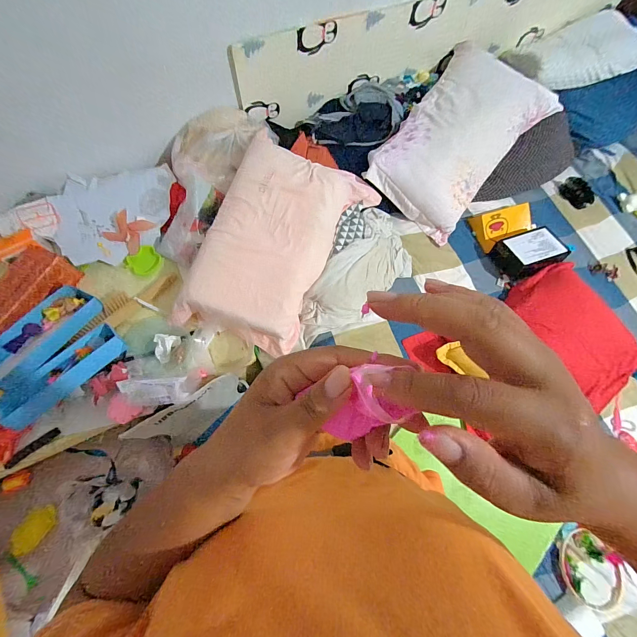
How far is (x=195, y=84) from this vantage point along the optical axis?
44.01 inches

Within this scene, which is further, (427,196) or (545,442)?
(427,196)

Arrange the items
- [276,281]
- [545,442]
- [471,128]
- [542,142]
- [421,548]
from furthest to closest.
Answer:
[542,142] → [471,128] → [276,281] → [421,548] → [545,442]

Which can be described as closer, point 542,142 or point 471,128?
point 471,128

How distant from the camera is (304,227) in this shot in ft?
3.008

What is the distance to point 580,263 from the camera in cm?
111.6

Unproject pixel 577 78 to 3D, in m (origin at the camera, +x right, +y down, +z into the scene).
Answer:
(1.101, -1.017, 1.275)

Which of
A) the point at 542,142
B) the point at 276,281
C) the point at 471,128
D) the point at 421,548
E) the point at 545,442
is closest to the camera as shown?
the point at 545,442

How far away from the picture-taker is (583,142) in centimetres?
131.6

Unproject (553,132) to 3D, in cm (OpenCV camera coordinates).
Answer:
(92.8, -73.4, 118.8)

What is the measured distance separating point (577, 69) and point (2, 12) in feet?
6.499

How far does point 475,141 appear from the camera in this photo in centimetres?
101.6

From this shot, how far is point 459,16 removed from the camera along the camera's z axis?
42.14 inches

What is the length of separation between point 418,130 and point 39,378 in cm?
139.1

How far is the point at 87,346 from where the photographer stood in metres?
0.851

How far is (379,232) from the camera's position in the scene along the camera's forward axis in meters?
1.074

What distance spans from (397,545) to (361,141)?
46.18 inches

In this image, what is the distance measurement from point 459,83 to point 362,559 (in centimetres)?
141.2

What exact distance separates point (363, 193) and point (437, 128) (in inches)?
12.95

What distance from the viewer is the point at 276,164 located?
0.933 meters

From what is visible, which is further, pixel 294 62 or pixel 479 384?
pixel 294 62

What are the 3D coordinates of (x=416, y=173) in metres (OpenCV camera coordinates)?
(0.334, -0.496, 1.026)

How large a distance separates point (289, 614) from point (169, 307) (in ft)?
3.004
